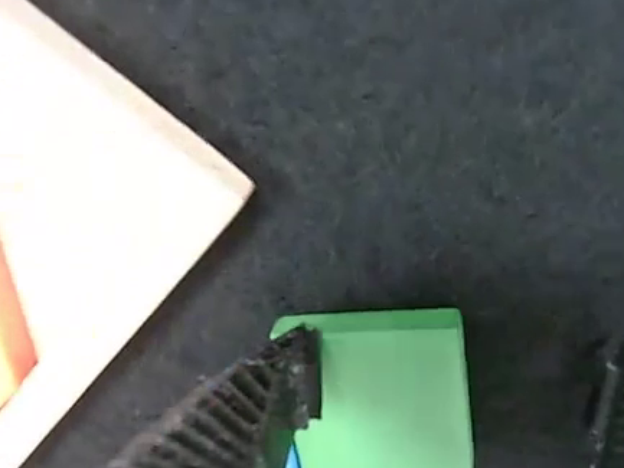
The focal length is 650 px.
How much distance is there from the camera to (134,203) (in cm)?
12.4

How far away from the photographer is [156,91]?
4.41 inches

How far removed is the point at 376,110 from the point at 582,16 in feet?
0.112

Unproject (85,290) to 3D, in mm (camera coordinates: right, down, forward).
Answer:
(-45, 11, 134)

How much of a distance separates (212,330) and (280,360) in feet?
0.074

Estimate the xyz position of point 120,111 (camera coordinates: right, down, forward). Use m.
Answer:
(-0.033, -0.021, 0.117)

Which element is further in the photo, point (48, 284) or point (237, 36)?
point (48, 284)

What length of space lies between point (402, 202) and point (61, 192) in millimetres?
64

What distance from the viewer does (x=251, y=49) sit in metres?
0.106

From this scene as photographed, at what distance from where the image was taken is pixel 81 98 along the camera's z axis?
0.383 feet

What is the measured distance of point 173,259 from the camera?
12.7 centimetres

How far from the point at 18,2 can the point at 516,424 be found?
0.120 metres

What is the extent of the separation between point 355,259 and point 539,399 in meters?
0.049

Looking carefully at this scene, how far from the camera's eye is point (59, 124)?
0.393 feet

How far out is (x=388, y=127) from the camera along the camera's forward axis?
0.109m

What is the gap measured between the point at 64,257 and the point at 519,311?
89mm

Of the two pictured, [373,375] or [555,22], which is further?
[373,375]

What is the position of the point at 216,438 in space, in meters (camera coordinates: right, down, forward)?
(-0.014, 0.031, 0.100)

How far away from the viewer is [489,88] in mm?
104

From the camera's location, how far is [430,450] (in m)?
0.125
